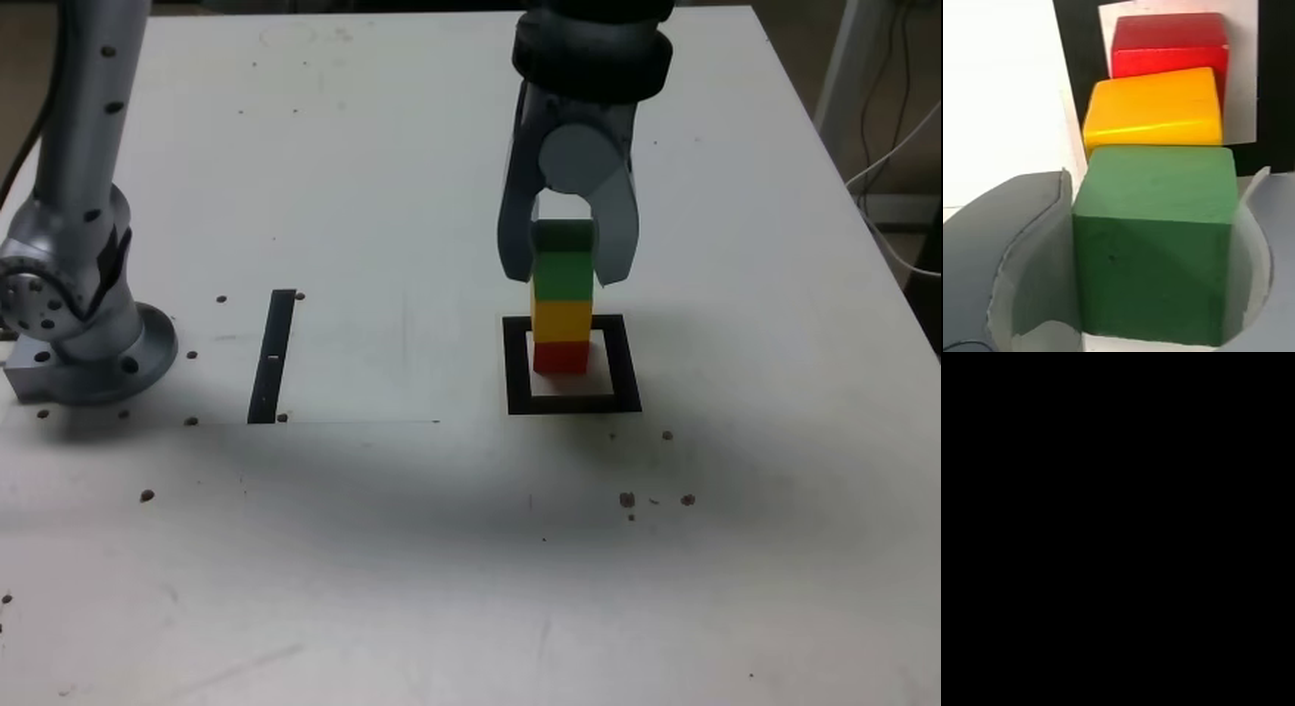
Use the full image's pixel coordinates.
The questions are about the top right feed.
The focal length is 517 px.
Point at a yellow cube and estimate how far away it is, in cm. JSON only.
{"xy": [1155, 108], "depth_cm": 15.8}
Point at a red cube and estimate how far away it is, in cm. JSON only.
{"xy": [1171, 44], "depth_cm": 18.0}
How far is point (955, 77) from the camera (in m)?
0.235
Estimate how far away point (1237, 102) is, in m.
0.224
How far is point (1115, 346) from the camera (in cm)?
33.5
